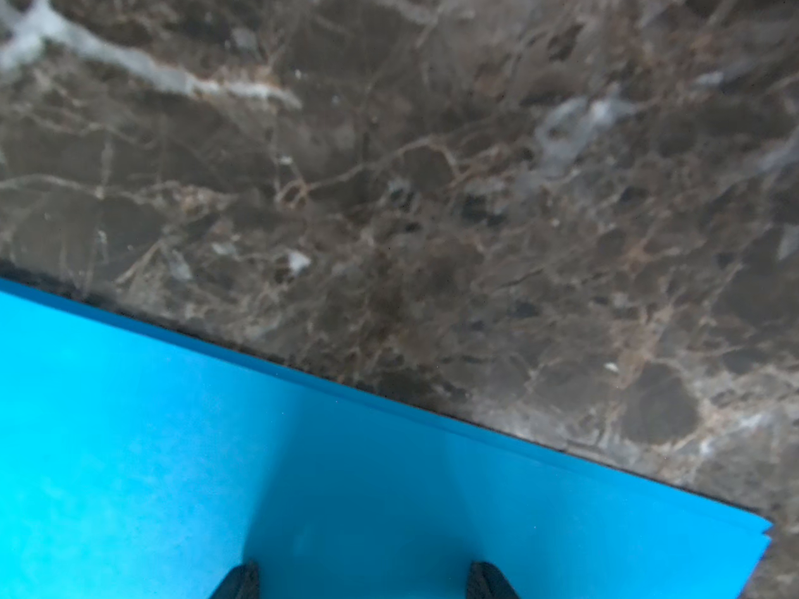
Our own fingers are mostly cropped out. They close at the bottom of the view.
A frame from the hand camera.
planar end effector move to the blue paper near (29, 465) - 6.9 centimeters left / 2.6 centimeters up
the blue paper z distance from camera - 8.9 centimeters
